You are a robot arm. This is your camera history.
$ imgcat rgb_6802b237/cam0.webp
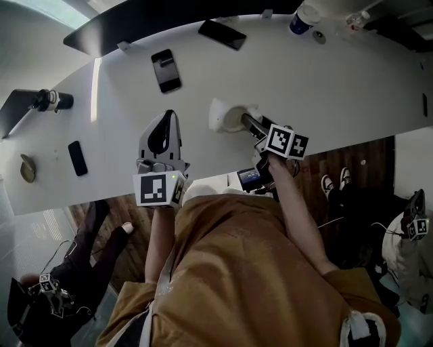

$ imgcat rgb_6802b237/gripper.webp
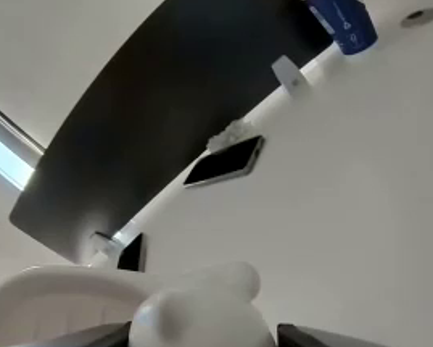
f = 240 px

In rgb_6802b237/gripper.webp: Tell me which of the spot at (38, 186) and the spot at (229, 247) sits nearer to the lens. the spot at (229, 247)
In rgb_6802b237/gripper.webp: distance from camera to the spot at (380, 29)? about 33.9cm
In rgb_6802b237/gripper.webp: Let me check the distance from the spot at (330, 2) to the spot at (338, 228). about 30.4cm
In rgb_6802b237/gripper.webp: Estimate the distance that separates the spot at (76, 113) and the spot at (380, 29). about 54.8cm
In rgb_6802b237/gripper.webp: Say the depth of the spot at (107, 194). about 49.1cm
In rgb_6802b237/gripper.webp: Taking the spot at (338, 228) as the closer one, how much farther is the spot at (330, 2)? about 10.3cm
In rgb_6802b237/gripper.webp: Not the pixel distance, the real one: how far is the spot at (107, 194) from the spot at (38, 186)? about 16.0cm
